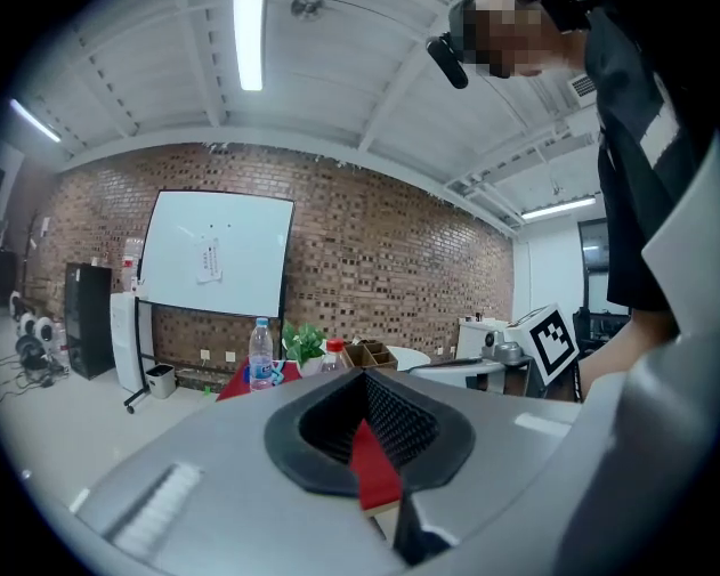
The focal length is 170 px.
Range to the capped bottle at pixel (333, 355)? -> 0.300 m
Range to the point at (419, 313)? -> 1.975 m
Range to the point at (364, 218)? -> 1.736 m
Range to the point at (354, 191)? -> 1.701 m
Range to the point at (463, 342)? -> 2.132 m
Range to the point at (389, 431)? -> 0.074 m
